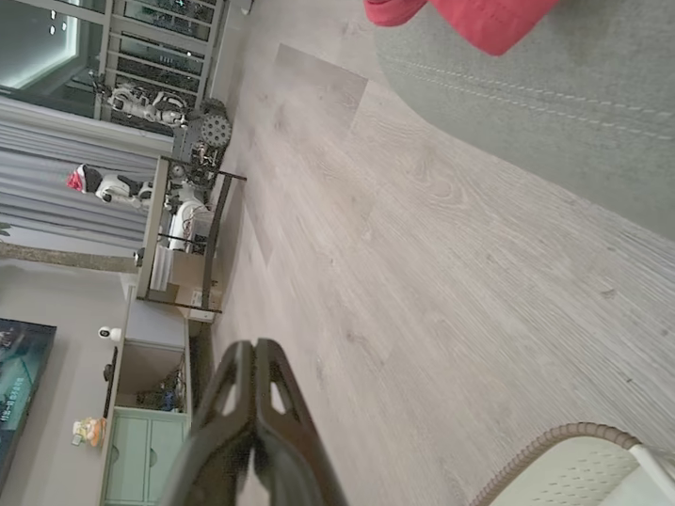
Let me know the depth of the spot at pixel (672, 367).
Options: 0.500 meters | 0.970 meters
0.500 meters
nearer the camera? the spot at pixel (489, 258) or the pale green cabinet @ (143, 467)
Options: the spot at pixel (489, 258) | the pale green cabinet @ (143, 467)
the spot at pixel (489, 258)
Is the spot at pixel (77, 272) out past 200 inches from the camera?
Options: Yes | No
No
